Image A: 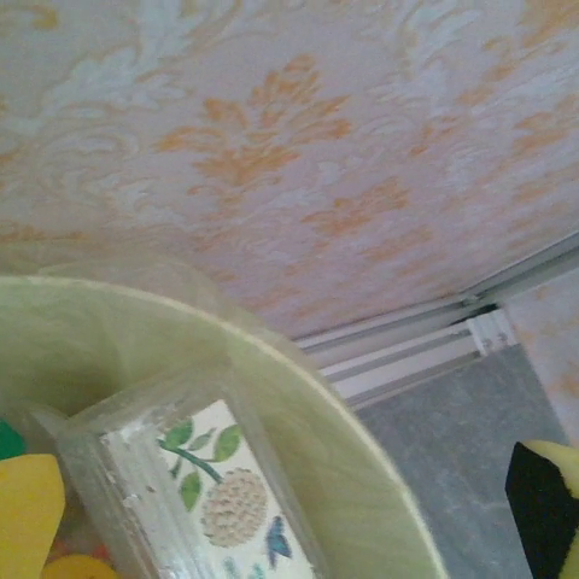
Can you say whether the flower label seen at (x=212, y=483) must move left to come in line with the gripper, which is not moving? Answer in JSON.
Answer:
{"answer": false}
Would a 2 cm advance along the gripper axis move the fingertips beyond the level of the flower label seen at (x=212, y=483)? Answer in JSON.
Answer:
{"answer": false}
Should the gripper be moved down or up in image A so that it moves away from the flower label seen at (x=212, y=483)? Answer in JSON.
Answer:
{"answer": "up"}
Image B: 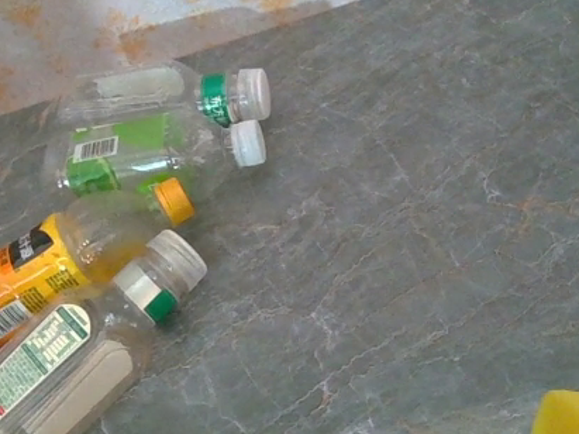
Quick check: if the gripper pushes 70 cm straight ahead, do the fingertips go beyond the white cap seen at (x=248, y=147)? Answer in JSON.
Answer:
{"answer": true}
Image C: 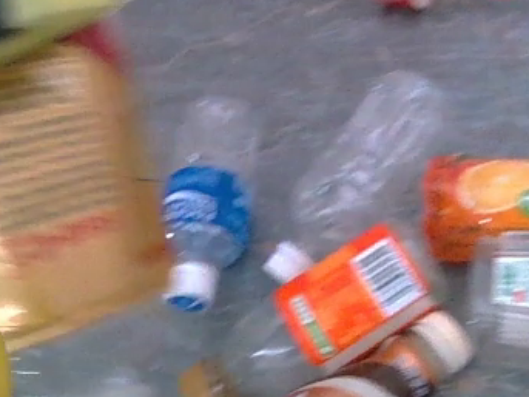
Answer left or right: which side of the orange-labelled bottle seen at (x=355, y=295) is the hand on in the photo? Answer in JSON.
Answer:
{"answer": "left"}
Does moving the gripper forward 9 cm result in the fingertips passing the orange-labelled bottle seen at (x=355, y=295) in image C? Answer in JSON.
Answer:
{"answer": false}
